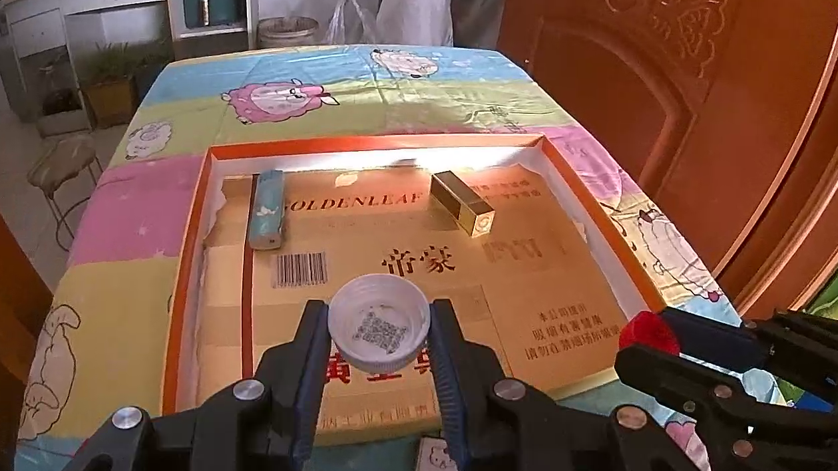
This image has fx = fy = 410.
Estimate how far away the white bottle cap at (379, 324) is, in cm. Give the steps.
Real size ≈ 3.0 cm
Edges: (379, 274), (379, 373)
Size in the image = 373 - 274 = 99 px
Distance = focal length × real size / size in the image = 410 × 3.0 / 99 = 12.4 cm
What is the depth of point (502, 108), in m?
0.473
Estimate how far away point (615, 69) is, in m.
0.659
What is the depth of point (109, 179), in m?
0.316
